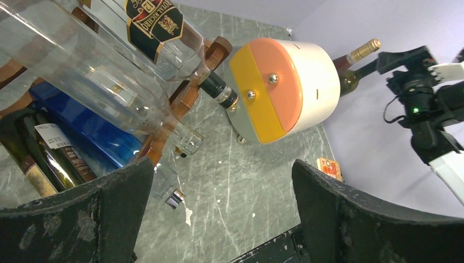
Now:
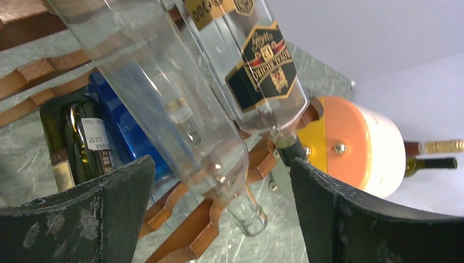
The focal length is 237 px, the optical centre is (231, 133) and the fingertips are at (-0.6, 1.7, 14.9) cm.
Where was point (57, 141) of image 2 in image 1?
[21, 152]
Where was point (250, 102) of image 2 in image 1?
[153, 51]
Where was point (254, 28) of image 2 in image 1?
out of view
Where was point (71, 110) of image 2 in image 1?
[25, 124]
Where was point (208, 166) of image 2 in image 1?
[139, 109]
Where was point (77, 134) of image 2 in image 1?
[38, 142]
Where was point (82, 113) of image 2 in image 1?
[35, 122]
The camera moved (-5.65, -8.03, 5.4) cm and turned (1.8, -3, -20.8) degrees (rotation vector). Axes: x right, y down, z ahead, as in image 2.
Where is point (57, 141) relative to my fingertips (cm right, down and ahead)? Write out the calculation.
Match in image 1: (21, 152)
Lens distortion: small
Without the rotation = (21, 152) rotated by (-1.8, 3, 20.8) degrees = (48, 88)
Shift in y = 88 - 141 = -53 px
Pixels from centre = 88 - 133 = -45 px
Depth = (focal length * move down - pixels from centre * move ahead) / shift = (237 * (-8.03) - (-45) * 5.4) / (-53) = (-1903.11 - (-243)) / (-53) = -1660.11 / (-53) = 31.3 cm
Right of the camera ~ -23.3 cm
Down from the camera ~ 1.1 cm
Offset = (right, down, depth) - fingertips = (-23.3, 1.1, 31.3) - (-0.6, 1.7, 14.9) = (-22.7, -0.6, 16.4) cm
If I closed now, would that point be between the fingertips? no
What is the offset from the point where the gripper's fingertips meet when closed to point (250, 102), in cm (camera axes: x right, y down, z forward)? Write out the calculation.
Match in image 1: (153, 51)
Lens distortion: small
Without the rotation = (153, 51) rotated by (-1.8, 3, 20.8) degrees = (199, 41)
Shift in y = 41 - 102 = -61 px
Pixels from centre = 41 - 133 = -92 px
Depth = (focal length * move down - pixels from centre * move ahead) / shift = (237 * (-8.03) - (-92) * 5.4) / (-61) = (-1903.11 - (-496.8)) / (-61) = -1406.31 / (-61) = 23.1 cm
Right of the camera = (x - centre x) * depth / focal length = (250 - 231) * 23.1 / 237 = 1.9 cm
Down from the camera = (y - centre y) * depth / focal length = (102 - 133) * 23.1 / 237 = -3.0 cm
Offset = (right, down, depth) - fingertips = (1.9, -3.0, 23.1) - (-0.6, 1.7, 14.9) = (2.5, -4.7, 8.2) cm
If I closed now, would that point be between the fingertips? no
